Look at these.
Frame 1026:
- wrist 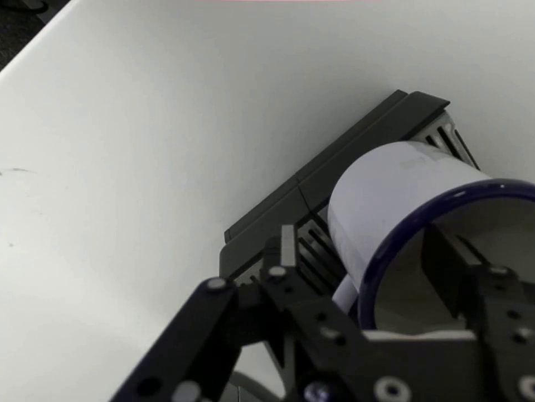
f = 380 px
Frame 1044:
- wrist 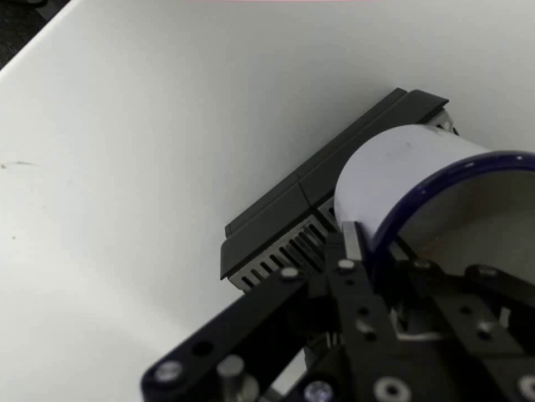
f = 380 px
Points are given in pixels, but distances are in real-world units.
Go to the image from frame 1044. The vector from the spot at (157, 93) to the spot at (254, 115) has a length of 6.6 centimeters.
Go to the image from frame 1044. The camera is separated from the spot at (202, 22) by 24.5 centimeters.
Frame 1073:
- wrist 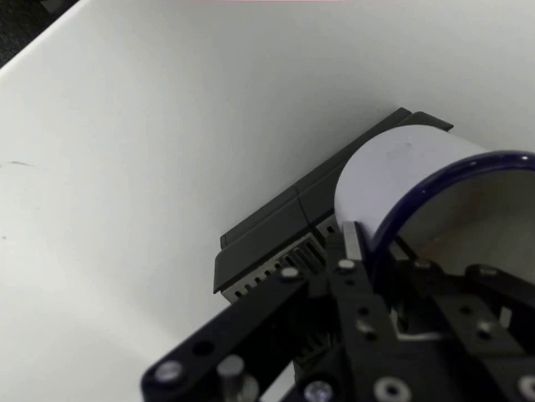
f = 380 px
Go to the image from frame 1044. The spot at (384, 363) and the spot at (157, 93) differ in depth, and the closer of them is the spot at (384, 363).
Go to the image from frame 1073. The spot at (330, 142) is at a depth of 27.7 centimeters.
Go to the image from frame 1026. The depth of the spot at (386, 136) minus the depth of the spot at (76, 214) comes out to -6.6 centimeters.
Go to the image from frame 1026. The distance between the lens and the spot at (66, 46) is 24.1 centimeters.
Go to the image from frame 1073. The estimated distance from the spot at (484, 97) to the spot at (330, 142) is 11.9 centimeters.
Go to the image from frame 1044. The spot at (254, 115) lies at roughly 27.1 centimeters from the camera.
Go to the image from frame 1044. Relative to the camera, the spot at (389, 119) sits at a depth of 23.3 centimeters.
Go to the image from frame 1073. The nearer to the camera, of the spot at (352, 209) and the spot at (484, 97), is the spot at (352, 209).
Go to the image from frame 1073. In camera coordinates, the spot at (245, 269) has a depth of 22.8 centimeters.
